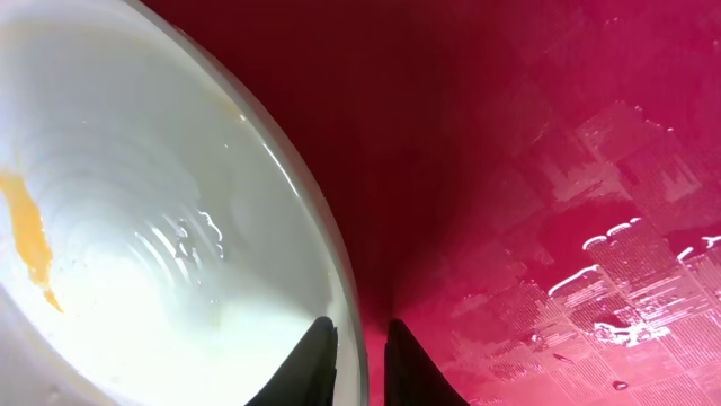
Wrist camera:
What's the distance from the claw tips to the white plate at (198,270)? (Unit: mm)

51 millimetres

